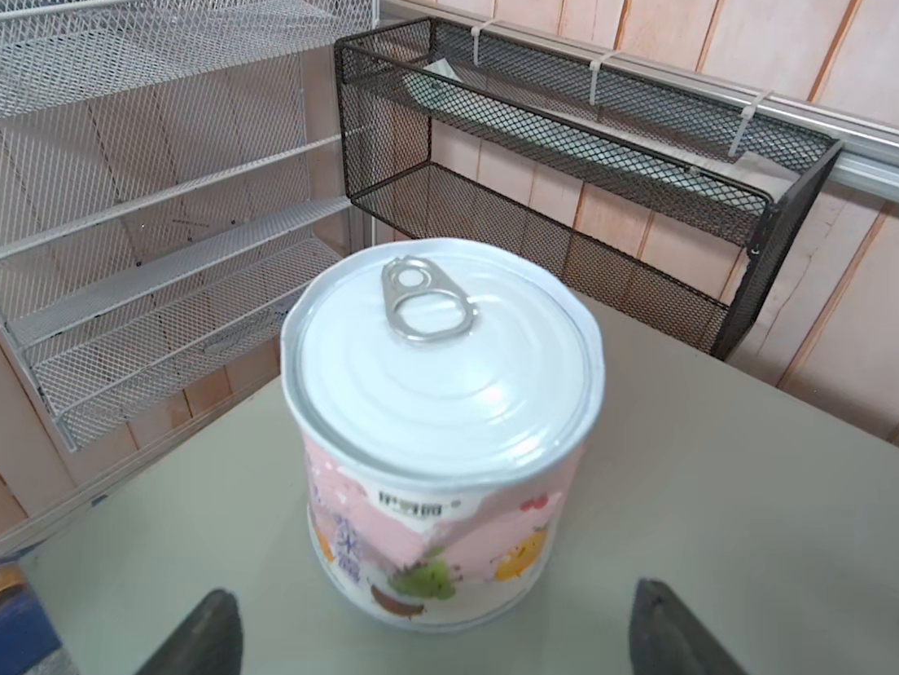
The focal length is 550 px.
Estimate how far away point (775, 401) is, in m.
0.197
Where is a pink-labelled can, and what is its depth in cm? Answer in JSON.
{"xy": [444, 350], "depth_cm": 12.6}
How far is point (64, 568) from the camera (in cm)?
14.7
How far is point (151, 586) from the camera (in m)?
0.144
